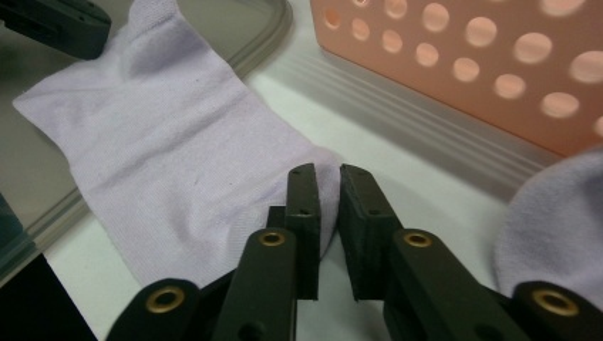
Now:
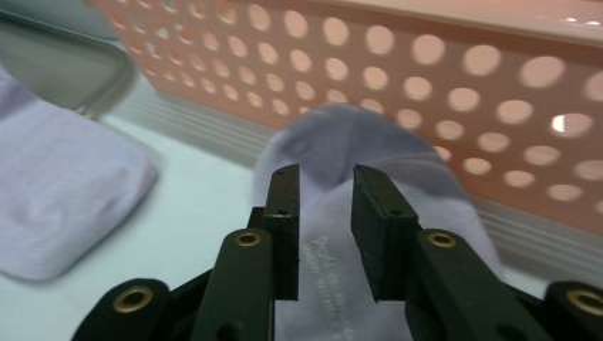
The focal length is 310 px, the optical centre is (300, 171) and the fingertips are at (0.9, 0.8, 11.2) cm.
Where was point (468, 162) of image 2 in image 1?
out of view
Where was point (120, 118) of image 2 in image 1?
[275, 80]
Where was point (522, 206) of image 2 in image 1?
out of view
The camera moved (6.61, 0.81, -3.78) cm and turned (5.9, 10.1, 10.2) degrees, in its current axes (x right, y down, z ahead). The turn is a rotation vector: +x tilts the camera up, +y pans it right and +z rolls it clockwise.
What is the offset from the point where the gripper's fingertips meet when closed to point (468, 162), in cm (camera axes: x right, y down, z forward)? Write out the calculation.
Match in image 1: out of view, so can't triangulate
Estimated depth: about 12.0 cm
Right of the camera = (x - centre x) * depth / focal length = (468 - 300) * 12.0 / 310 = 6.5 cm
Down from the camera = (y - centre y) * depth / focal length = (162 - 171) * 12.0 / 310 = -0.3 cm
From the fingertips = (right, down, depth) - fingertips = (6.5, -0.3, 12.0) - (0.9, 0.8, 11.2) = (5.6, -1.1, 0.8) cm
Would the fingertips close on that exact spot? no
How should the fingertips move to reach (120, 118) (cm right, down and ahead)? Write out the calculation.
Match in image 1: (275, 80)
Lens distortion: small
With the camera's turn undone = (275, 80) rotated by (-5.9, -10.1, -10.2) degrees = (207, 122)
Shift in x = 207 - 120 = 87 px
Pixels from centre = 207 - 300 = -93 px
Depth = (focal length * move right - pixels from centre * move ahead) / shift = (310 * 6.61 - (-93) * (-3.78)) / 87 = (2049.1 - 351.54) / 87 = 1697.56 / 87 = 19.5 cm
Right of the camera = (x - centre x) * depth / focal length = (120 - 300) * 19.5 / 310 = -11.3 cm
Down from the camera = (y - centre y) * depth / focal length = (118 - 171) * 19.5 / 310 = -3.3 cm
From the fingertips = (right, down, depth) - fingertips = (-11.3, -3.3, 19.5) - (0.9, 0.8, 11.2) = (-12.2, -4.1, 8.3) cm
Would the fingertips close on that exact spot? no
